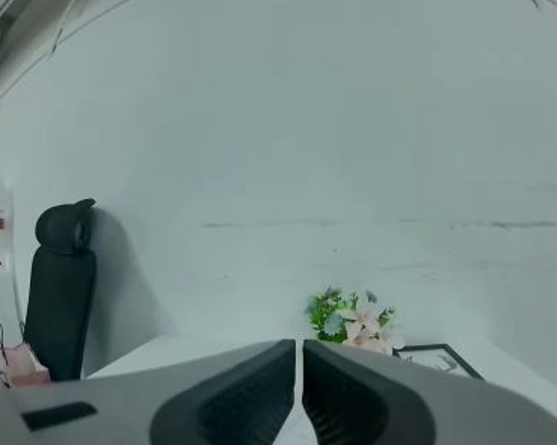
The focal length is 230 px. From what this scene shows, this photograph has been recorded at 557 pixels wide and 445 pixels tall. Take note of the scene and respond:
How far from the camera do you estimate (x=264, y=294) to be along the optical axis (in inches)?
21.18

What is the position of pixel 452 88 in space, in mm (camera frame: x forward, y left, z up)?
(465, -461, 370)

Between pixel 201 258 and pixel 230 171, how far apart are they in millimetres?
236

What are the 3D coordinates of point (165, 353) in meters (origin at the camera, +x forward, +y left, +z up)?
(0.492, 0.285, -0.322)

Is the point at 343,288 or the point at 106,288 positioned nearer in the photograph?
the point at 343,288

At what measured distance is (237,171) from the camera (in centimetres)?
56.7

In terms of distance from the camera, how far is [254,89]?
57.2 centimetres

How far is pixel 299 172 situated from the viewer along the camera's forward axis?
535 mm

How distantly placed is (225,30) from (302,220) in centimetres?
66.3

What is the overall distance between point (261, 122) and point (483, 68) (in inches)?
26.82

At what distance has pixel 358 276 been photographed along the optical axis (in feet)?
1.627

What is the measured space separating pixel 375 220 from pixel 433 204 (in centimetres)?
15.2

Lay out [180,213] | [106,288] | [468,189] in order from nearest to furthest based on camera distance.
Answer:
[468,189]
[180,213]
[106,288]

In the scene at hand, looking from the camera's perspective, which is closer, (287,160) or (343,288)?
(343,288)

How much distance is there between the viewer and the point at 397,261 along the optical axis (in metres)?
0.479

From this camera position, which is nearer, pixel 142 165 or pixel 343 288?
pixel 343 288

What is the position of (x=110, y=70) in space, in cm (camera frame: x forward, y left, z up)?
(70.8, 67.5, 60.2)

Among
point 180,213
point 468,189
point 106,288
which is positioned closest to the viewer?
point 468,189

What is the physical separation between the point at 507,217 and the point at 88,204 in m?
1.166

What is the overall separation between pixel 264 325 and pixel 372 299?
0.267m

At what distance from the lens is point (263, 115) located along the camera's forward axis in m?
0.563

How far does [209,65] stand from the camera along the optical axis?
0.609 metres

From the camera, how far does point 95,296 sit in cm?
66.2
